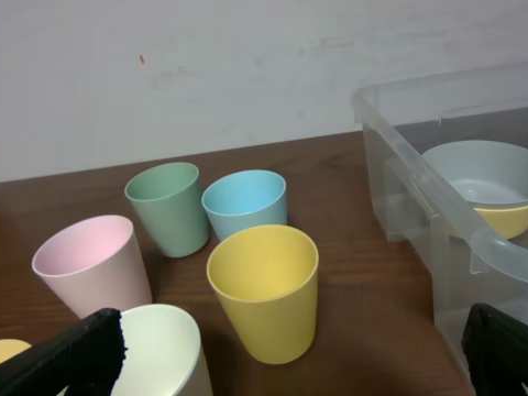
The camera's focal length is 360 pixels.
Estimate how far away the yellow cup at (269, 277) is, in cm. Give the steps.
Physical size ~ 10.0 cm
Opposite edges: (245, 230), (307, 349)
Size in the image = sqrt((307 - 245)**2 + (349 - 230)**2) = 134 px
Depth = focal length * physical size / size in the image = 360 * 10.0 / 134 = 26.9 cm
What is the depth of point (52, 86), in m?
0.546
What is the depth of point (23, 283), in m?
0.387
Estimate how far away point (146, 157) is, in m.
0.613
